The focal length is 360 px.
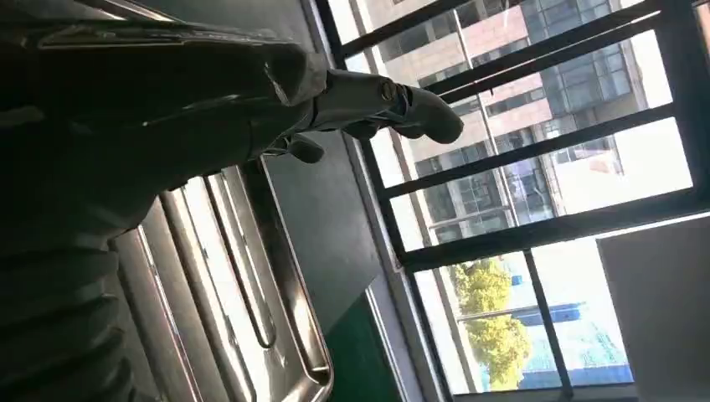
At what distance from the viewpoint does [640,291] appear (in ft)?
4.879

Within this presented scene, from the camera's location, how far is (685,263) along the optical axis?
142.1cm

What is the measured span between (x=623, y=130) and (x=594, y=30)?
41.8 cm

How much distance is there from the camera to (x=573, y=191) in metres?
1.555

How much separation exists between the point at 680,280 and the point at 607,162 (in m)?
0.550

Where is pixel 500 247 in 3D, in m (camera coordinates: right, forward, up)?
(0.655, 1.688, -0.210)

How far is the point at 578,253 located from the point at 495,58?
95.8cm

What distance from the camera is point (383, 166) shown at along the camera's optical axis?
1.838 m

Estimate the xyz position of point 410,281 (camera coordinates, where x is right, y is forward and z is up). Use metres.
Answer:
(0.262, 1.903, -0.418)

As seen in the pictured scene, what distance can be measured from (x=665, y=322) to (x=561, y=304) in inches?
14.97

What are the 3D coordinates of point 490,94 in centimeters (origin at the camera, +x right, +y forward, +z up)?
(58.2, 161.4, 49.1)

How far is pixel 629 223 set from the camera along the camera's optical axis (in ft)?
4.852

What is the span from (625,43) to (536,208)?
741mm

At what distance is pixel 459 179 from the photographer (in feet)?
5.637

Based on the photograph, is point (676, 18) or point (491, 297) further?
point (491, 297)

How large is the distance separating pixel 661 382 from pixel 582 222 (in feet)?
2.437

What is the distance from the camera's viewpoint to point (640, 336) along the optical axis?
150.8 centimetres

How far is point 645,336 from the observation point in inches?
59.10

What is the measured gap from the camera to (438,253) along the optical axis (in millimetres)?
1797
